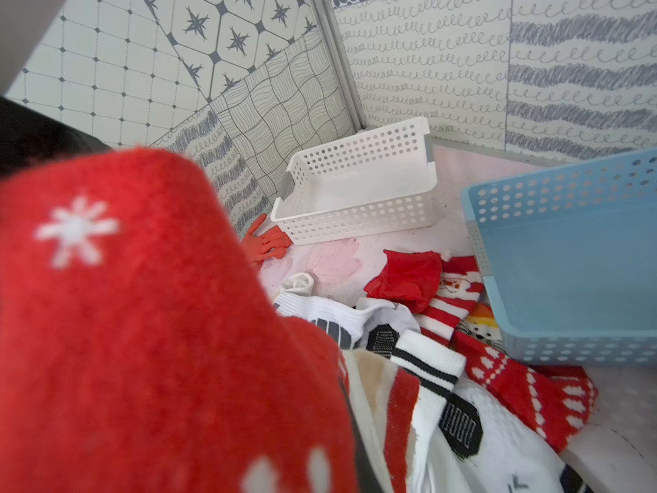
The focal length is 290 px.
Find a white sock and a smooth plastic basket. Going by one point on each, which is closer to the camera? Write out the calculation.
White sock: pixel (508, 462), depth: about 25.1 cm
Smooth plastic basket: pixel (602, 240), depth: about 36.0 cm
Depths: 25.1 < 36.0
Answer: white sock
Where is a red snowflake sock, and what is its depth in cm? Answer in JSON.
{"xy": [460, 289], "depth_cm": 37.9}
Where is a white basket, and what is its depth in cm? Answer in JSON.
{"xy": [358, 183], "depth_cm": 62.9}
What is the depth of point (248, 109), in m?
0.631
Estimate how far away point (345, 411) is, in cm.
7.1
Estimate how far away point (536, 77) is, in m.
0.434
